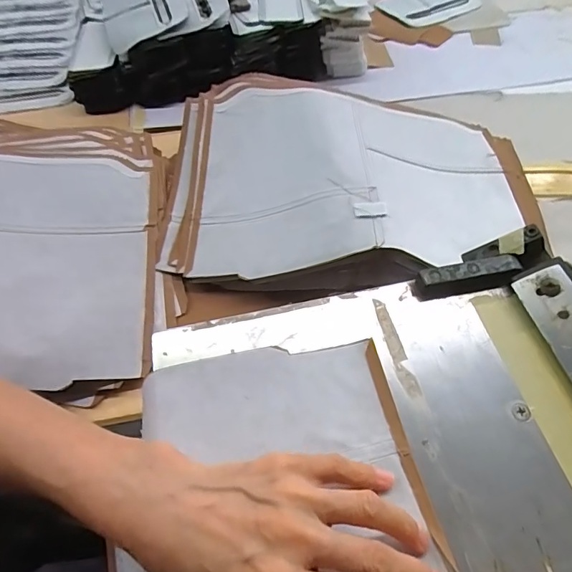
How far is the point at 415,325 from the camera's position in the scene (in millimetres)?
333

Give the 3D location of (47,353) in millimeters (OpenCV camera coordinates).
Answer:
(-224, 63, 416)

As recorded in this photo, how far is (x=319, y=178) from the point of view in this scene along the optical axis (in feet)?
1.639

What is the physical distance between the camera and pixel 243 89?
24.42 inches

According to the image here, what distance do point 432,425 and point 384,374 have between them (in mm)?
45

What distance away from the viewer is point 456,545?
0.829ft

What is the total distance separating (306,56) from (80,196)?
1.521 feet

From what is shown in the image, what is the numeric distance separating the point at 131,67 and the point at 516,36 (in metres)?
0.733

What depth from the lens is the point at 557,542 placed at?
253mm

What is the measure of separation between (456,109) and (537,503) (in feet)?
2.068

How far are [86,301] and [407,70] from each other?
66.9cm

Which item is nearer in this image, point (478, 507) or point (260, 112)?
point (478, 507)

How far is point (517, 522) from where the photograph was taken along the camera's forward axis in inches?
10.21

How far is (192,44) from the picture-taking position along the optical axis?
70.2 centimetres

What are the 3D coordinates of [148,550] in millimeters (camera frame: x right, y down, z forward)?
(-69, 132, 220)

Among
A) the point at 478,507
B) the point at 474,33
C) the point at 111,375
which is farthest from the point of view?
the point at 474,33

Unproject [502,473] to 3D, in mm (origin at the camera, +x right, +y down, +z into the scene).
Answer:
(135, 116, 275)

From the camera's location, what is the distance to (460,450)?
0.926 ft

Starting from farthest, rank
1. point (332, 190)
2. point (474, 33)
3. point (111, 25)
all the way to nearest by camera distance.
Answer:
1. point (474, 33)
2. point (111, 25)
3. point (332, 190)

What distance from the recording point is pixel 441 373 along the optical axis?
0.310 m

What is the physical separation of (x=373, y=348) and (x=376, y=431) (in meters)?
0.060

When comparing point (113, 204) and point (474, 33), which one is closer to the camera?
point (113, 204)

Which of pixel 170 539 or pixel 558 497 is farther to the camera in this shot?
pixel 558 497
